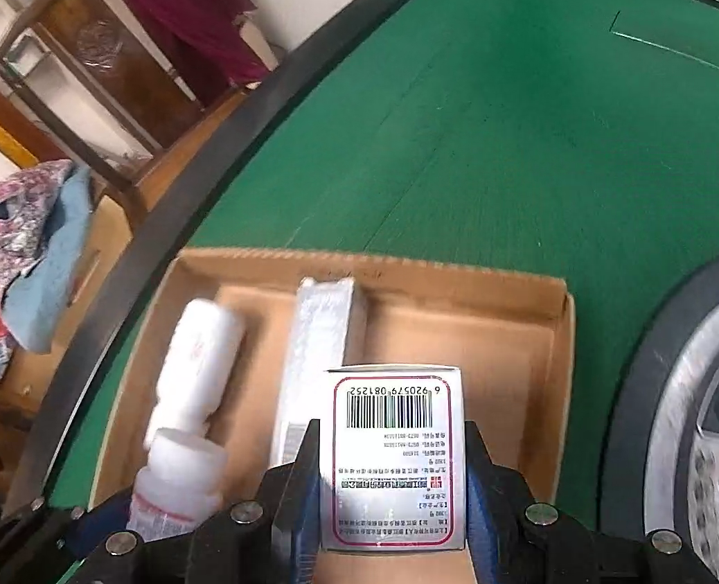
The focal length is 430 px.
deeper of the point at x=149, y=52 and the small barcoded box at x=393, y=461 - the point at x=149, y=52
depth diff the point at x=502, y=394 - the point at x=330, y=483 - 6.4 cm
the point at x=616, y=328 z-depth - 15.2 cm
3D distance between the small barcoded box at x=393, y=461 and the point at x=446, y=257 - 11.9 cm
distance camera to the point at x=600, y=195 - 18.1 cm
